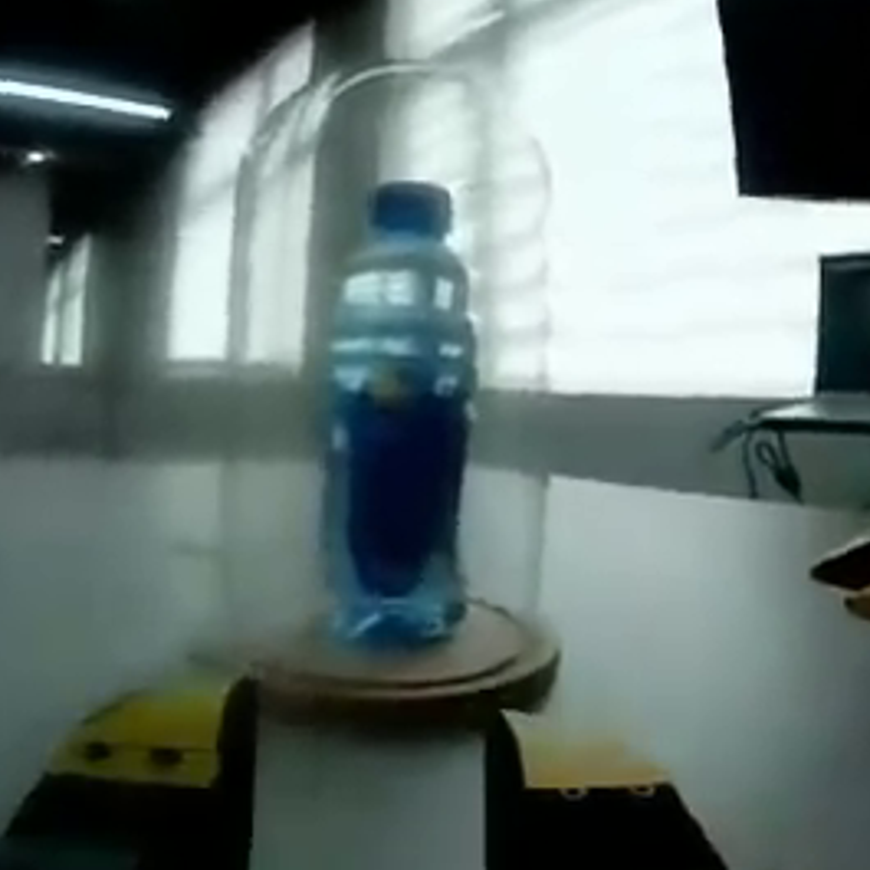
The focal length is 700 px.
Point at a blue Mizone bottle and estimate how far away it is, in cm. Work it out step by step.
Position in the image: (398, 329)
Edge pixels: (334, 413), (472, 417)
Span in the image = √((472 − 334)² + (417 − 413)²) = 138 px
Physical span ≈ 6.0 cm
Depth = focal length × physical span ÷ span in the image = 700 × 6.0 ÷ 138 = 30.4 cm
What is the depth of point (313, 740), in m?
0.231
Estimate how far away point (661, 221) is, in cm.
155.5
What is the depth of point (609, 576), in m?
0.501
